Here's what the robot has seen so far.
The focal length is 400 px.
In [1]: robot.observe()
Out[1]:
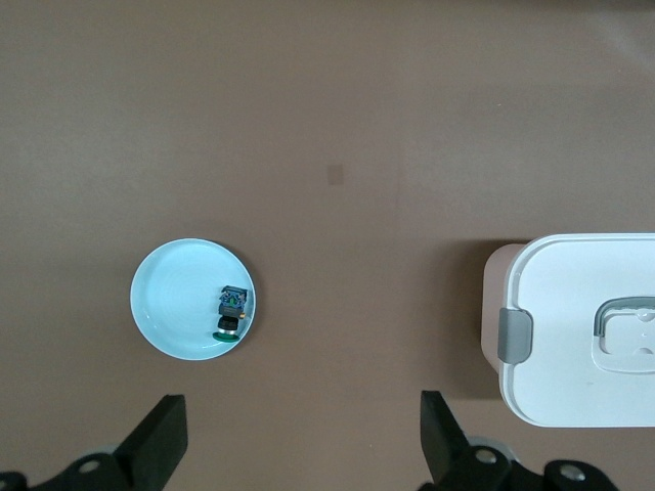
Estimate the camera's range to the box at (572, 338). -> 460 mm
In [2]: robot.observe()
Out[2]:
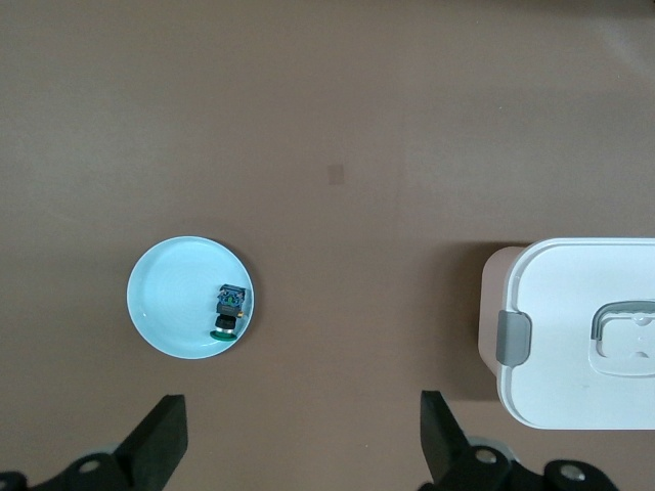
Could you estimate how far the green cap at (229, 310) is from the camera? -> 571 mm
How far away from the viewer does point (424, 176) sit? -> 592 mm
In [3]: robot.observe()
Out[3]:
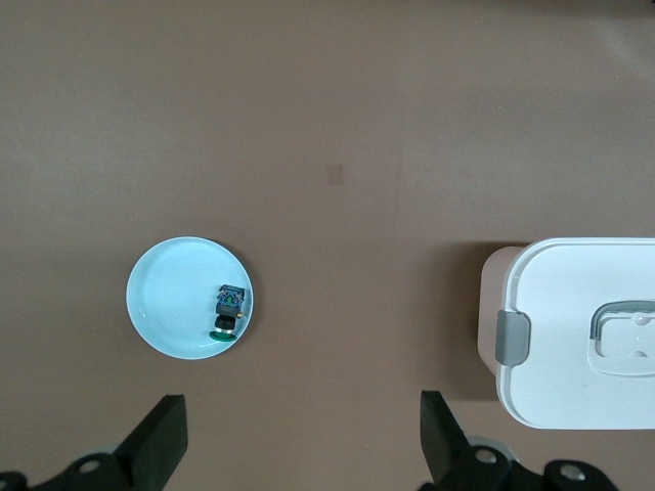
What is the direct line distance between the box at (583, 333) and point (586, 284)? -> 59 mm
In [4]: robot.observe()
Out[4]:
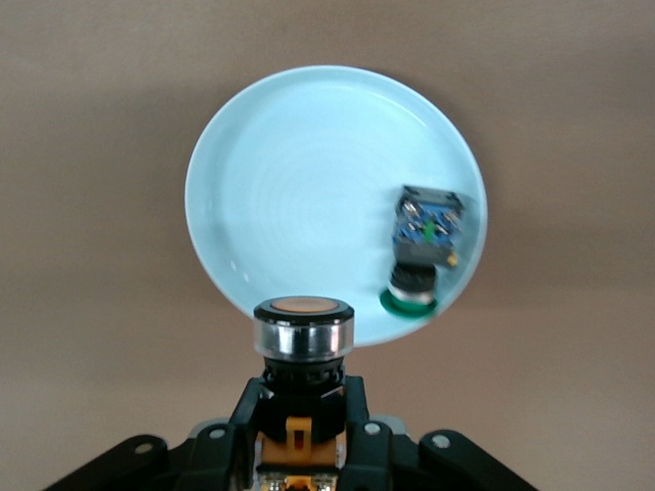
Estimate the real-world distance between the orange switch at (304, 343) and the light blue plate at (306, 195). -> 139 mm
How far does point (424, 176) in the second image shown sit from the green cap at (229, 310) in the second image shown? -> 347 mm
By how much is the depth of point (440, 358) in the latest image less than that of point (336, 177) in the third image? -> 287 mm
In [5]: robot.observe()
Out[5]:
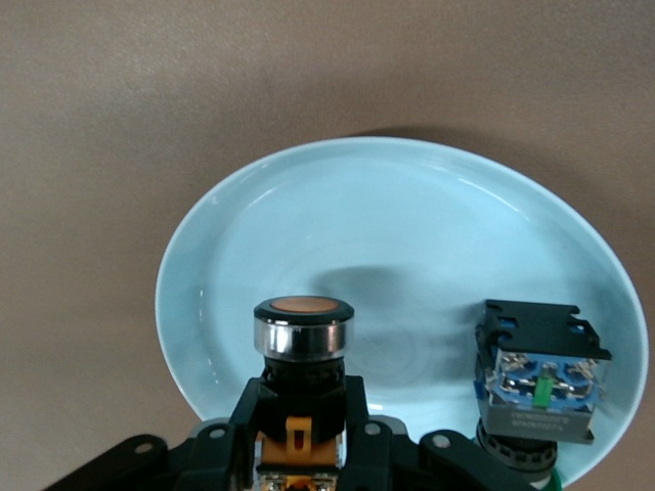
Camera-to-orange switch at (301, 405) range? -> 130 mm
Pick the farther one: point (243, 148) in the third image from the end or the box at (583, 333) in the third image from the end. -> point (243, 148) in the third image from the end
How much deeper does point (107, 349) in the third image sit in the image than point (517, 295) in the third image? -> 147 mm
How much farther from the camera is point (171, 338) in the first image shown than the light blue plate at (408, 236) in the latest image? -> 463 mm
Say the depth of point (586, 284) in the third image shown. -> 457 mm
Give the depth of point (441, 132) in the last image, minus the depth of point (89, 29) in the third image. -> -428 mm
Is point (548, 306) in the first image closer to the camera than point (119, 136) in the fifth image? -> no
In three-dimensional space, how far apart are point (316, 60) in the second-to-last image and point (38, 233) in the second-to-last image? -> 245 mm
